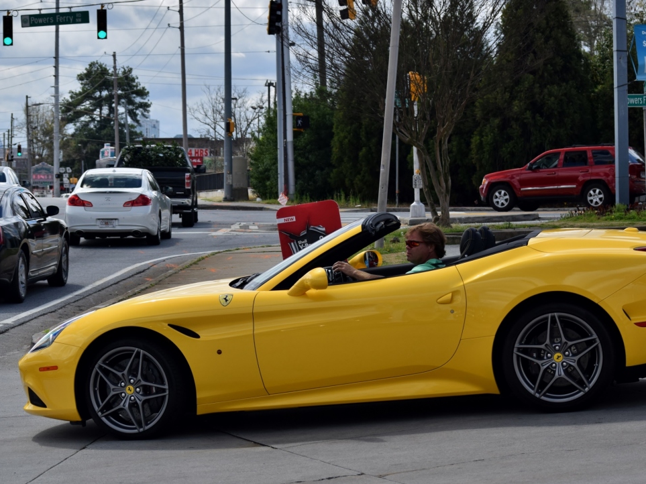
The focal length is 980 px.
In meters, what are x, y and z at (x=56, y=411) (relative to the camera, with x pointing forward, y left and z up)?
(5.85, 1.58, -1.00)

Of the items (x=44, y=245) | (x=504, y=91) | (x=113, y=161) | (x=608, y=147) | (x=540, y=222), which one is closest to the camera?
(x=44, y=245)

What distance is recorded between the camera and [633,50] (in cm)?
3283

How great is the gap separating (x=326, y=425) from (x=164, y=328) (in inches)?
45.2

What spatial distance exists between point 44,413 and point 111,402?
427 millimetres

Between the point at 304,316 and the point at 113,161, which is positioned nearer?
the point at 304,316

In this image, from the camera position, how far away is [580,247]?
583 cm

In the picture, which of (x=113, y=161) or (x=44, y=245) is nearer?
(x=44, y=245)

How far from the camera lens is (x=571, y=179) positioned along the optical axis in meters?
26.8

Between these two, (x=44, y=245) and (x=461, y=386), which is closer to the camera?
(x=461, y=386)

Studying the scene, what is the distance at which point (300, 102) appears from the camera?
135 ft

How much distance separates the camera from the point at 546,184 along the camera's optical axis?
89.7 ft

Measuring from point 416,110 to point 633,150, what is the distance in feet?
25.5

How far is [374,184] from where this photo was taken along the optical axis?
3705cm

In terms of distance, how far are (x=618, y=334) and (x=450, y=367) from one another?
1.00m

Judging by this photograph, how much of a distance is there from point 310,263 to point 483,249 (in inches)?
42.7

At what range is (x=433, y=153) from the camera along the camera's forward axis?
32351mm

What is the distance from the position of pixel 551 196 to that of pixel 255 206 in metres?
13.5

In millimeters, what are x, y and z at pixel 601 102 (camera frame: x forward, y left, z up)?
(32875, -9474, 4763)

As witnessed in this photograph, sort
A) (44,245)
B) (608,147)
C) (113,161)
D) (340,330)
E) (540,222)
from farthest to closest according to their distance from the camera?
(113,161) → (608,147) → (540,222) → (44,245) → (340,330)

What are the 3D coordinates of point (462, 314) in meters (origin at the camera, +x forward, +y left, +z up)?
(5.62, -0.81, -0.42)

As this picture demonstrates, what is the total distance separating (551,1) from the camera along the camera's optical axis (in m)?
22.8

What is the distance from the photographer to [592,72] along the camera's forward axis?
113 ft
